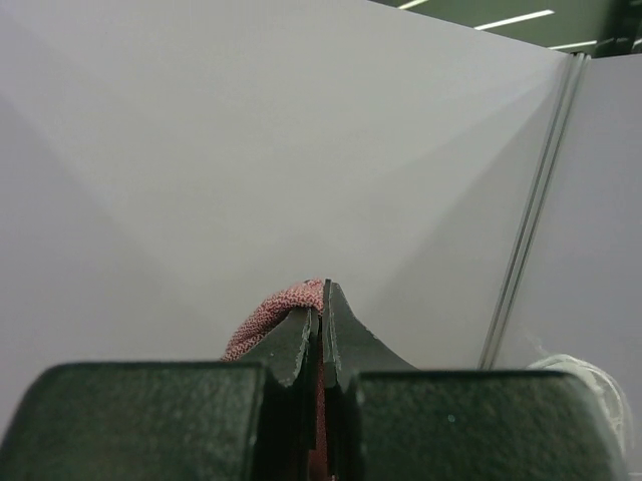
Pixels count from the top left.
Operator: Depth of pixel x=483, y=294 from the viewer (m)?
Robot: 0.993
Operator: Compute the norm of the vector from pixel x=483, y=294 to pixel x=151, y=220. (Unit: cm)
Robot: 78.5
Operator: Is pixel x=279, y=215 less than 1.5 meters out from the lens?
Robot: Yes.
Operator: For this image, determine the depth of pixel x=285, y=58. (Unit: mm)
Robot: 657
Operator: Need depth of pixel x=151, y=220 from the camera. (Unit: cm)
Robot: 67.6
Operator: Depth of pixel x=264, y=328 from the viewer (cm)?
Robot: 13.2
